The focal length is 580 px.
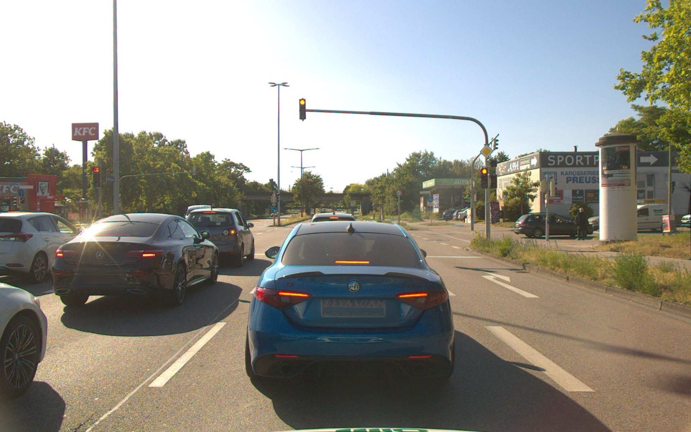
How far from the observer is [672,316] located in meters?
9.08

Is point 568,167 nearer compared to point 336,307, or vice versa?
point 336,307

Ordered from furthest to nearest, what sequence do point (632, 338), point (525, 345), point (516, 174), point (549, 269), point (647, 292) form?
point (516, 174) → point (549, 269) → point (647, 292) → point (632, 338) → point (525, 345)

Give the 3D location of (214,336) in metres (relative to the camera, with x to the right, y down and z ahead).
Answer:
(-1.68, 1.45, 7.14)

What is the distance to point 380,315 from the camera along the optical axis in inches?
180

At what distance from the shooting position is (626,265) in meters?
11.3

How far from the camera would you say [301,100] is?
2419cm

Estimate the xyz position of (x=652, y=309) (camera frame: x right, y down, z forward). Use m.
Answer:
(5.11, 1.57, 9.87)

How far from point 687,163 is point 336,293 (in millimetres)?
15325

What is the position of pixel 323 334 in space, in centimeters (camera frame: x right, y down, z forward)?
(-22, 92, 462)

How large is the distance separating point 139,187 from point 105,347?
2698 inches

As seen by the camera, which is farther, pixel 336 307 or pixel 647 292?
pixel 647 292

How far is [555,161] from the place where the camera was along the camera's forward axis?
55.3 metres

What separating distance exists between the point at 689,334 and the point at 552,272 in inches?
290

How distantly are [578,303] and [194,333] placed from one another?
6.74 m

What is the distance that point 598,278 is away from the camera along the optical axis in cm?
1286

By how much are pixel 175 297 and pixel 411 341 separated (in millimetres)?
5863

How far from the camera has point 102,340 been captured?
6.92 metres

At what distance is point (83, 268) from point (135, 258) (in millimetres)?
708

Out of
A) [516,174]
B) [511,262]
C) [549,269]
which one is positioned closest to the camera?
[549,269]

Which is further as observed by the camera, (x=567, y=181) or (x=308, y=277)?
(x=567, y=181)

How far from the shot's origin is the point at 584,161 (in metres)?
55.5

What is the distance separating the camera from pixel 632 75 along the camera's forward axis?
25.1m
